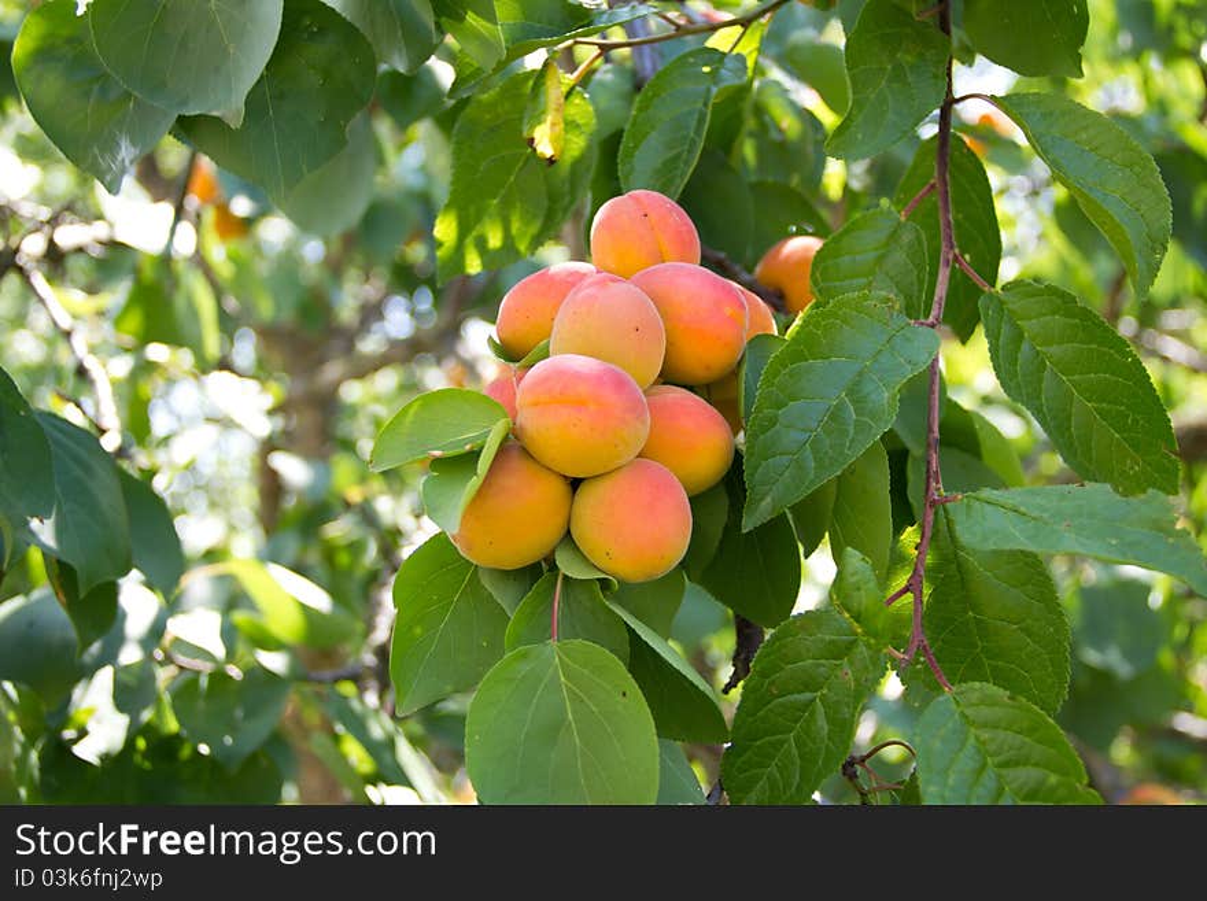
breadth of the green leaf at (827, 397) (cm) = 4.4
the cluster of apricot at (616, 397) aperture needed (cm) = 8.7
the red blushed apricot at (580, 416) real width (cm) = 4.5
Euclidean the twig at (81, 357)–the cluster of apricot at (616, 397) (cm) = 51.9
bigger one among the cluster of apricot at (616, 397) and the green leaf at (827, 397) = cluster of apricot
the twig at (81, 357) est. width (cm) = 1.0
